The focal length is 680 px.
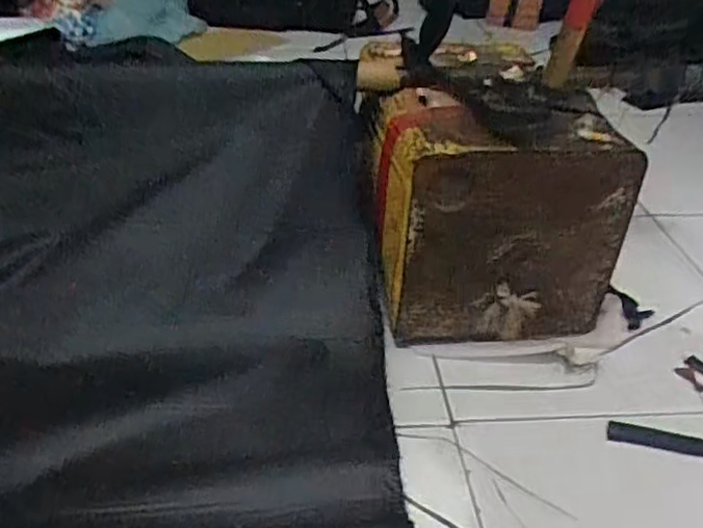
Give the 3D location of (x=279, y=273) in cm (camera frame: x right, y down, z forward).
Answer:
(-7.9, 1.1, 74.0)

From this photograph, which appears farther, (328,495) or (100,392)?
(100,392)

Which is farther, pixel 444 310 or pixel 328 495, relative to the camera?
pixel 444 310

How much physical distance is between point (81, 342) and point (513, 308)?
0.460 meters

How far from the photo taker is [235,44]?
1.676 meters

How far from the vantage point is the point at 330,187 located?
76.6cm

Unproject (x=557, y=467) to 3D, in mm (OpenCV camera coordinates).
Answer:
(191, 188, 627)

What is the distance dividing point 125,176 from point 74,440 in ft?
1.005

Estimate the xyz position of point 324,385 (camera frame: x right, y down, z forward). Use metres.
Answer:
(-0.027, 0.123, 0.686)

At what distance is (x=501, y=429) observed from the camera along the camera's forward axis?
0.661 meters

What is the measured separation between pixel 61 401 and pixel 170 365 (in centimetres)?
10.6

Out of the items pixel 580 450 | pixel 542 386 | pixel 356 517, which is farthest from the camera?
pixel 542 386

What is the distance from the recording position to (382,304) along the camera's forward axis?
2.382ft

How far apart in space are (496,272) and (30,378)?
48.4 cm

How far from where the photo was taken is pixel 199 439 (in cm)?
61.8

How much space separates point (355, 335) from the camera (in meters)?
0.731

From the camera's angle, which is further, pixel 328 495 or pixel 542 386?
pixel 542 386

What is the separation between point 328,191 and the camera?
0.768 meters

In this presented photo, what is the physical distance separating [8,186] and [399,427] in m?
0.485

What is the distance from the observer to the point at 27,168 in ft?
2.416

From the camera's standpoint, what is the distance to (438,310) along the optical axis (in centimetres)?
72.8

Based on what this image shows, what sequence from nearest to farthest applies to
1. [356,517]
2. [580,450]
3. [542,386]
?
[356,517], [580,450], [542,386]

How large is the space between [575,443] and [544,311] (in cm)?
15.2
